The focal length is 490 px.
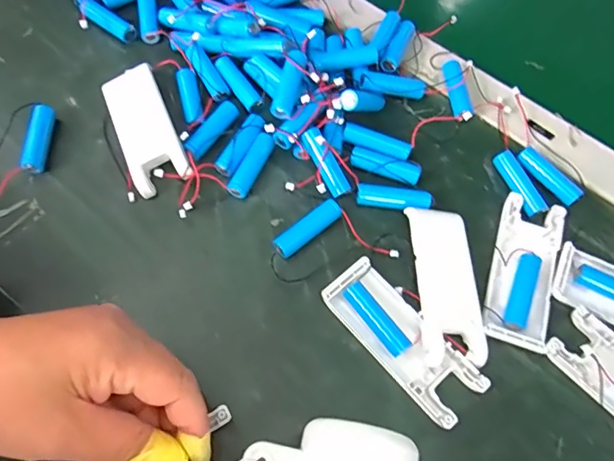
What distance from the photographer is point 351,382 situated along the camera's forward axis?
0.29 metres

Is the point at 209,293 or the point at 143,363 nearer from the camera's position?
the point at 143,363

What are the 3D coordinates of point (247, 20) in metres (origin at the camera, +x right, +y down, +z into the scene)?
(-0.045, -0.160, 0.374)

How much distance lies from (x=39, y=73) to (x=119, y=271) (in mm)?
183

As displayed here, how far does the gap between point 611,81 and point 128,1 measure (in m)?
0.63

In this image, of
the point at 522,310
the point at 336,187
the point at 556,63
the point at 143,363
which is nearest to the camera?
the point at 143,363

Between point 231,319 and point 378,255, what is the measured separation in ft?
0.34

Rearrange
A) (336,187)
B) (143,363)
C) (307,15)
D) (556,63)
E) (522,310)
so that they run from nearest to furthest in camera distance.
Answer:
(143,363)
(522,310)
(336,187)
(307,15)
(556,63)

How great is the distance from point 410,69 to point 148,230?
24.0 cm

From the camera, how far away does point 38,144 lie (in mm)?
343

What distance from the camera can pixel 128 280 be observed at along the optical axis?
1.049ft

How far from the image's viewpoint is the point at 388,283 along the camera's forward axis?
1.038 ft

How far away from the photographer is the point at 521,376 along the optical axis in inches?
11.85

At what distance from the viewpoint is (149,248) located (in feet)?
1.07

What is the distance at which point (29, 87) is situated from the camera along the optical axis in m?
0.38

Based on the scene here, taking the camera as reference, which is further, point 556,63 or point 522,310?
point 556,63

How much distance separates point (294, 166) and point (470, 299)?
151mm

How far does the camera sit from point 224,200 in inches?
13.39

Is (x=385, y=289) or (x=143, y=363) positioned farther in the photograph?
(x=385, y=289)

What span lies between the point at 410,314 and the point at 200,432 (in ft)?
0.47

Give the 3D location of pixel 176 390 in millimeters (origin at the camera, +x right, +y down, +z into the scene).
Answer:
(-61, 74, 228)

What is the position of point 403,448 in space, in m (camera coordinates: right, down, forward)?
(0.047, 0.106, 0.239)

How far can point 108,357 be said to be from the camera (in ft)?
0.69
